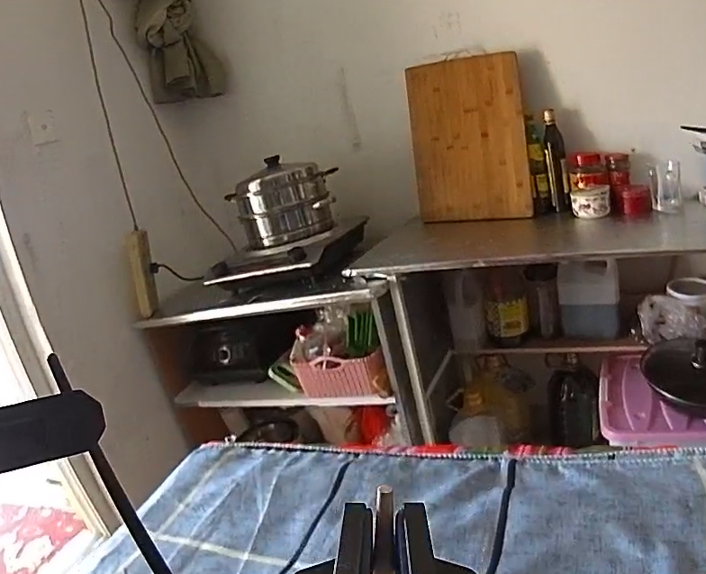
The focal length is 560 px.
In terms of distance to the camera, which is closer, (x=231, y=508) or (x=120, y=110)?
(x=231, y=508)

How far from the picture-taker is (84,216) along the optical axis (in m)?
1.318

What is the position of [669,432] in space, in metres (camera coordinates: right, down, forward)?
(0.663, 0.281, 0.995)

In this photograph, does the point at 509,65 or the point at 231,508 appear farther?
the point at 509,65

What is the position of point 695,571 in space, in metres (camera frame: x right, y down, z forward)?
(0.233, 0.182, 0.284)

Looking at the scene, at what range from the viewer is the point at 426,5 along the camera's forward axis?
1371mm

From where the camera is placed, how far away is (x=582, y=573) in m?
0.319

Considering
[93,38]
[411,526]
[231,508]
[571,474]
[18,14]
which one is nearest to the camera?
[411,526]

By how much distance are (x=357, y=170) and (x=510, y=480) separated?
4.169 feet

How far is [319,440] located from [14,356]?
3.003 feet

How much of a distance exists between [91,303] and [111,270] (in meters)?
0.106

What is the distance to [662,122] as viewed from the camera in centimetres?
121.7

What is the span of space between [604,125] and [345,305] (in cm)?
80.9

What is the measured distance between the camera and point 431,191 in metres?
1.470

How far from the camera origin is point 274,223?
136.2 centimetres

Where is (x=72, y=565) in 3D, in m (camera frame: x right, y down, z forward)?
(-0.817, 0.751, 1.285)

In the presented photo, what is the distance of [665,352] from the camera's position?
1.128m

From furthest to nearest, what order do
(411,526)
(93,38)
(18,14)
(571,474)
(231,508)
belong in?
(93,38) > (18,14) > (231,508) > (571,474) > (411,526)

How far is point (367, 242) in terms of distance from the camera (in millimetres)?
1580

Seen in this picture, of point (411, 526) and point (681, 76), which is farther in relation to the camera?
point (681, 76)

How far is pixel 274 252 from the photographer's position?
131.9 centimetres

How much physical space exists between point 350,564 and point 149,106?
5.463ft

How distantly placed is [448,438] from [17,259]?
1177 mm
